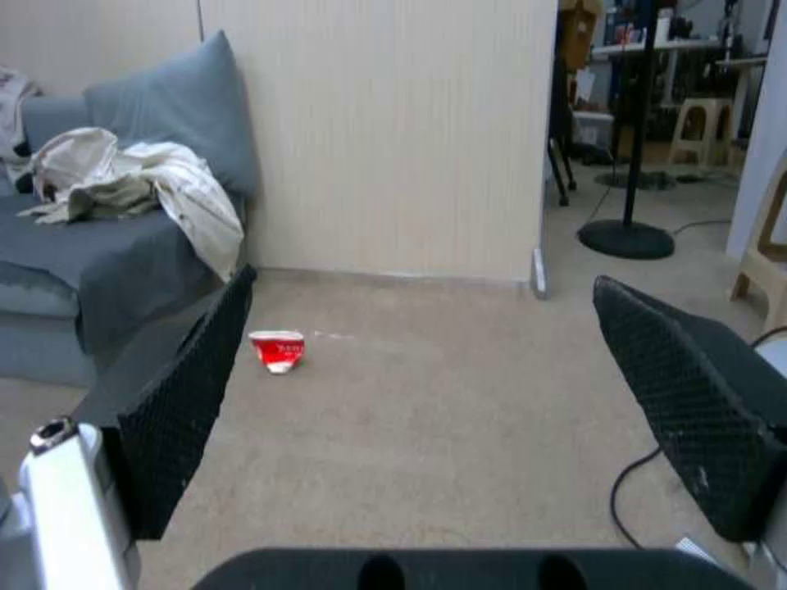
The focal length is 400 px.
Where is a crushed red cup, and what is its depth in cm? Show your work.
Location: (279, 349)
Edges: (257, 352), (303, 352)
Size in pixels = 303 - 257 = 46 px
Real size ≈ 13.2 cm
Distance = focal length · real size / size in pixels = 400 · 13.2 / 46 = 114.8 cm
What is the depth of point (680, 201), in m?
2.443
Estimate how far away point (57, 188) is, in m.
1.429
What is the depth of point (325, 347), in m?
1.203
